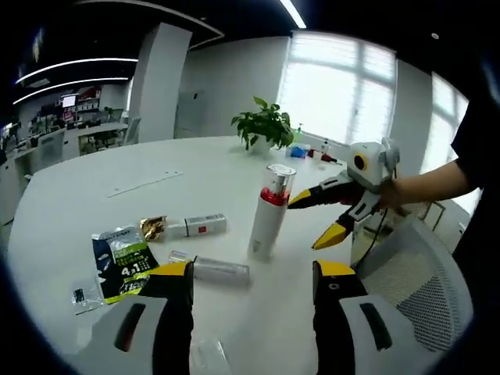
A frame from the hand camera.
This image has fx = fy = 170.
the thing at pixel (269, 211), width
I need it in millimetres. 42 mm
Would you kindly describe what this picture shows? A wide-angle view of an office shows a white table with a plant, a red and white cylindrical container, and some small packages, while a person's arm holds a gripper with yellow-tipped fingers near the container.
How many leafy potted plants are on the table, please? There is one leafy plant on the table.
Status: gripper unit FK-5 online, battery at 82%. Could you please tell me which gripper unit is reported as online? FK-5
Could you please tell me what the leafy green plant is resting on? The white table
